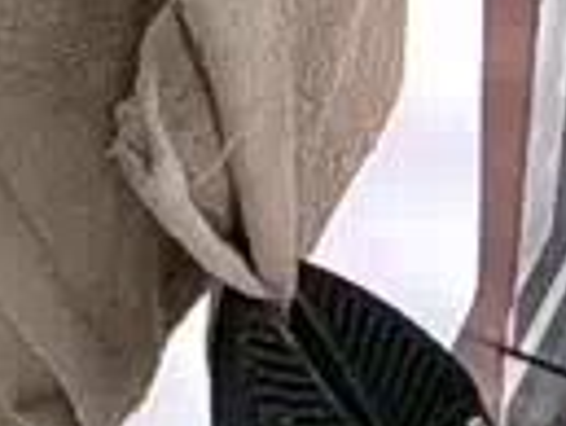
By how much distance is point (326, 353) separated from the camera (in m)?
0.209

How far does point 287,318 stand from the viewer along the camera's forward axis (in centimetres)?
20.9

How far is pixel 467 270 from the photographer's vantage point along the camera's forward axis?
74.2 centimetres

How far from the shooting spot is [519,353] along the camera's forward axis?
223.73 inches

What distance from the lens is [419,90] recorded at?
0.520 m

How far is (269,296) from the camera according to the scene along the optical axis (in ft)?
0.691
